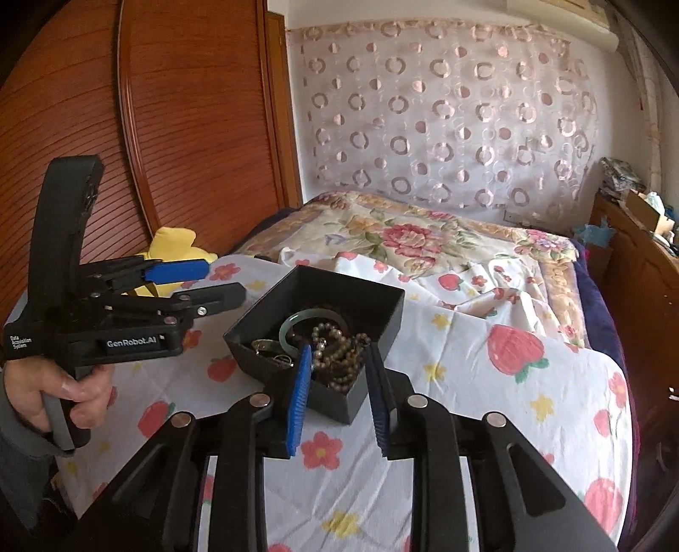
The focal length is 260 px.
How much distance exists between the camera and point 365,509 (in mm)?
139

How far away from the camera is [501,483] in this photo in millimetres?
40

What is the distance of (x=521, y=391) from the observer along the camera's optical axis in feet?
0.65

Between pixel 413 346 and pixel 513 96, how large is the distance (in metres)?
1.91

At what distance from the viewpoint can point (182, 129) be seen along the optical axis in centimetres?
67.7

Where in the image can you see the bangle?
(297, 319)

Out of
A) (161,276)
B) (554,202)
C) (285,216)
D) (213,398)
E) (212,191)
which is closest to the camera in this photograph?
(161,276)

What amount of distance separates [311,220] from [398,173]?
42.91 inches

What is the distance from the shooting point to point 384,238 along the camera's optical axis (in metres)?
1.02

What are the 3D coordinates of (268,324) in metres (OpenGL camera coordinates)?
(-0.074, -0.040, -0.272)

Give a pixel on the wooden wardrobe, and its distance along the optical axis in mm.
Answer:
(169, 127), 629 mm

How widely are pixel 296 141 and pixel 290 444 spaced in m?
2.38

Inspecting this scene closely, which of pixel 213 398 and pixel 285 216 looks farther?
pixel 285 216

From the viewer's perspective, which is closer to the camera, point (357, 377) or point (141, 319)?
point (141, 319)

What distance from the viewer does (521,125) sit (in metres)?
1.19

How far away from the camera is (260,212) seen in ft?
3.90

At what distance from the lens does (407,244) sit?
3.204 feet

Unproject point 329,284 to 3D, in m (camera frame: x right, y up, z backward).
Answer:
(-0.010, 0.003, -0.288)

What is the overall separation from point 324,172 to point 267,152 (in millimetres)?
1065
